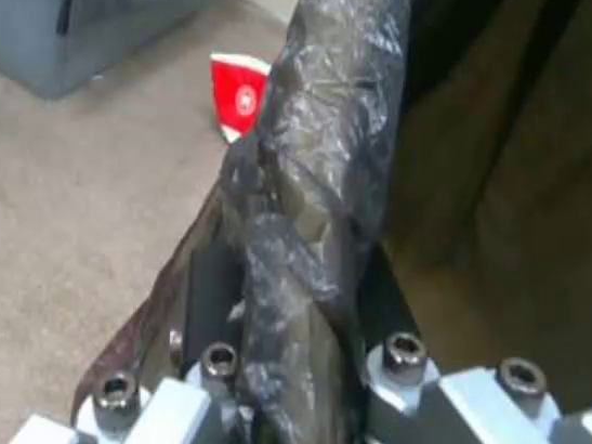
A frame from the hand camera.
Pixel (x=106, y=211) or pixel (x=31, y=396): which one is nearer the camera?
Pixel (x=31, y=396)
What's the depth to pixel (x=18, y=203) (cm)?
About 62.3 cm
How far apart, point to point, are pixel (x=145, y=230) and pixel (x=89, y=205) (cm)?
About 7.9 cm
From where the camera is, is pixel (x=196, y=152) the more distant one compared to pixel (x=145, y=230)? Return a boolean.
True
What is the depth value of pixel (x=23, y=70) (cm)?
About 77.5 cm
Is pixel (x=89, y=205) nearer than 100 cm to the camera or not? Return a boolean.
True
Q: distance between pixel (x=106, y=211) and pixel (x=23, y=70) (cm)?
About 25.5 cm
